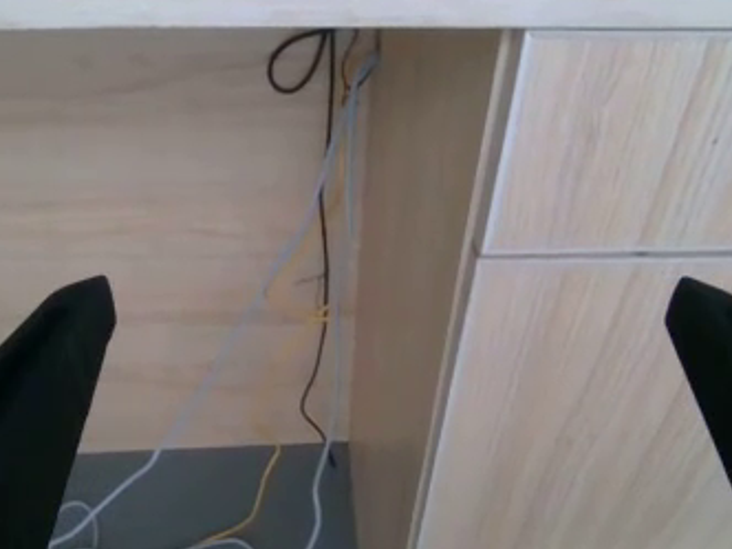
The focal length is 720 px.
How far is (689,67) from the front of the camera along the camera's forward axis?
35.7 cm

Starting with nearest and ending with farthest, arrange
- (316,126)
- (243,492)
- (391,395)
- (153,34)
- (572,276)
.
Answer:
(572,276)
(391,395)
(153,34)
(316,126)
(243,492)

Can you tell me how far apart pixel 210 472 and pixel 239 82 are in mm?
649

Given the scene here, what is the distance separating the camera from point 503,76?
358 mm

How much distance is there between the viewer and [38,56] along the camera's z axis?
0.801 meters

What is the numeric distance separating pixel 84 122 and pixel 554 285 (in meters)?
0.629

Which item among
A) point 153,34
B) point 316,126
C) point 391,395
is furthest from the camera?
point 316,126

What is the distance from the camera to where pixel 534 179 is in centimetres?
38.7

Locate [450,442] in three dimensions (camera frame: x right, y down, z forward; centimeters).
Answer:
(6.1, 12.2, 52.3)

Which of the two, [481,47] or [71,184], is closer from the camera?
[481,47]

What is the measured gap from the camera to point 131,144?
87.2 cm

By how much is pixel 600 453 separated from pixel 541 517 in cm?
8.9

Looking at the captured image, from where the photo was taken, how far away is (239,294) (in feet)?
3.353

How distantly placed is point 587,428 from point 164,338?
0.704 m

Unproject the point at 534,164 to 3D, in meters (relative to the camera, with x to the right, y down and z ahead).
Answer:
(0.086, -0.056, 0.381)

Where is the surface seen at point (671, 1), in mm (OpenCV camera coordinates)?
(134, -120, 334)

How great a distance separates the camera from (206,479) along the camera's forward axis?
116.8 cm

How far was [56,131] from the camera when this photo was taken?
2.801ft

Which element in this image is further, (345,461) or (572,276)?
(345,461)

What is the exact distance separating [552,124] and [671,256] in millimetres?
125

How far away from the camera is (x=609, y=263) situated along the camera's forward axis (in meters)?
0.429

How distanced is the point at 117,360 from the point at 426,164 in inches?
29.07

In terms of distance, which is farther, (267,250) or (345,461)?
(345,461)
